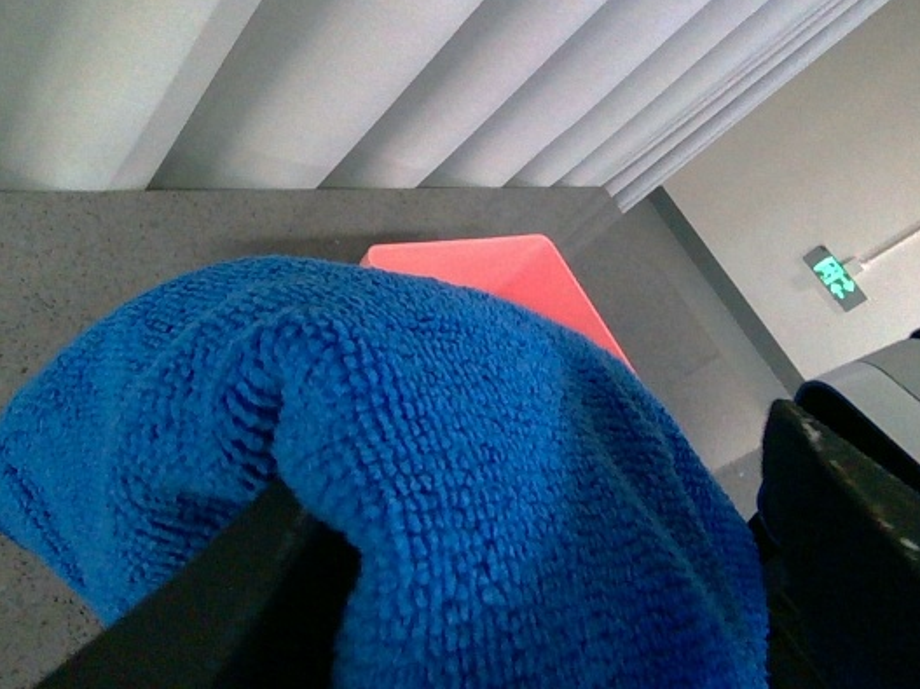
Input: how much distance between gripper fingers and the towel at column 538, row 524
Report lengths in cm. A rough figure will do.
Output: approximately 2 centimetres
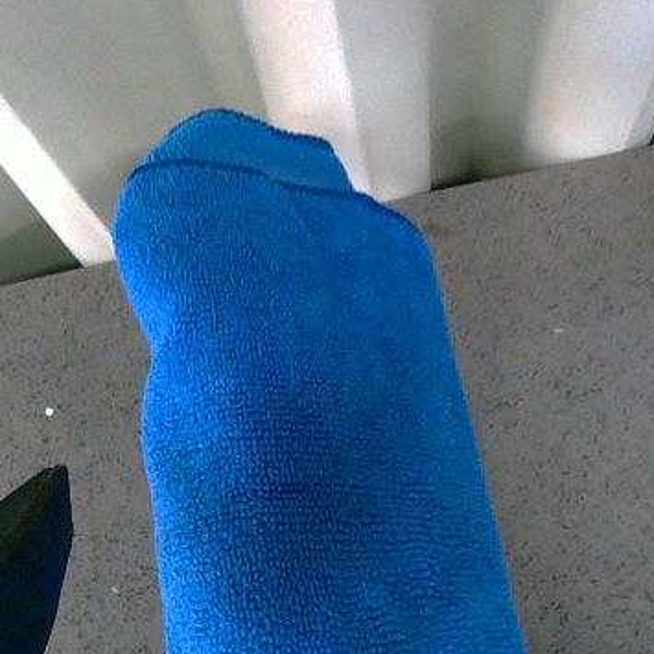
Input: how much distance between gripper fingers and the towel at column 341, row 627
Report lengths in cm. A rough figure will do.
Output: approximately 7 centimetres
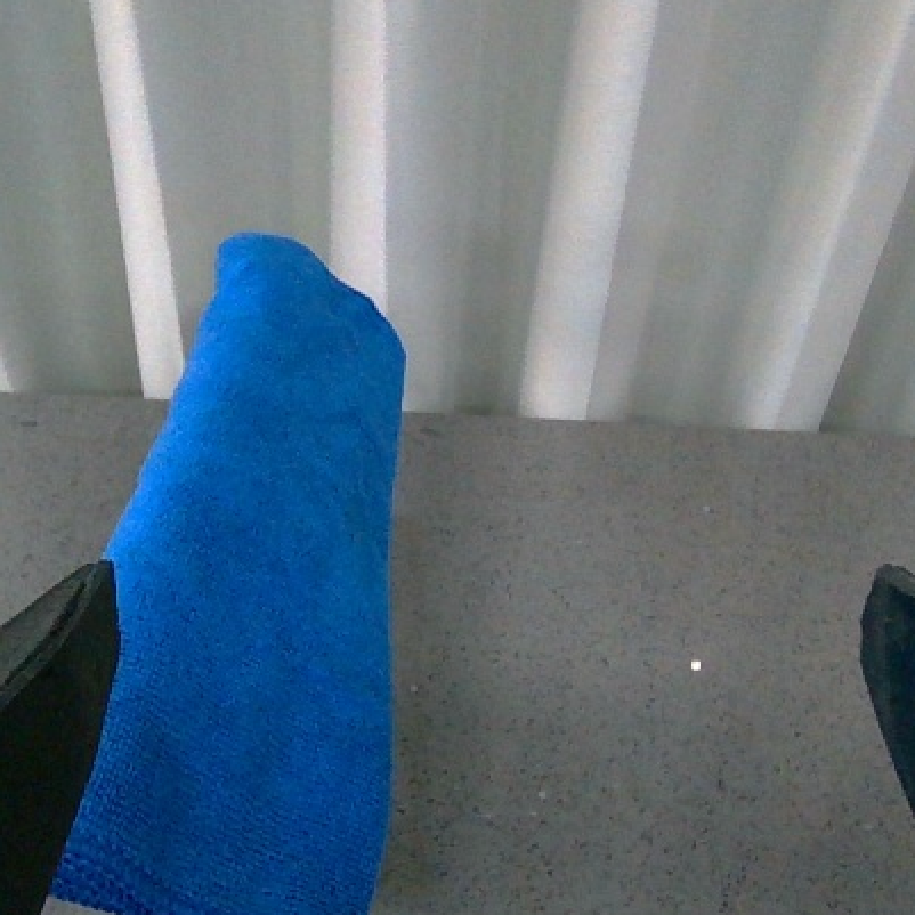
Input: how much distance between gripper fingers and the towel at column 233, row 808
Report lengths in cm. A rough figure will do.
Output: approximately 18 centimetres
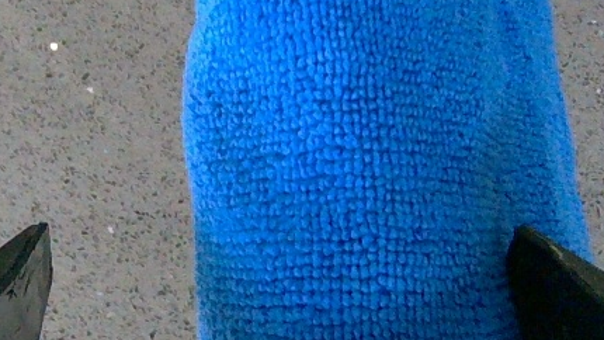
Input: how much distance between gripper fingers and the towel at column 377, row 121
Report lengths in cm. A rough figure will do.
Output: approximately 3 centimetres
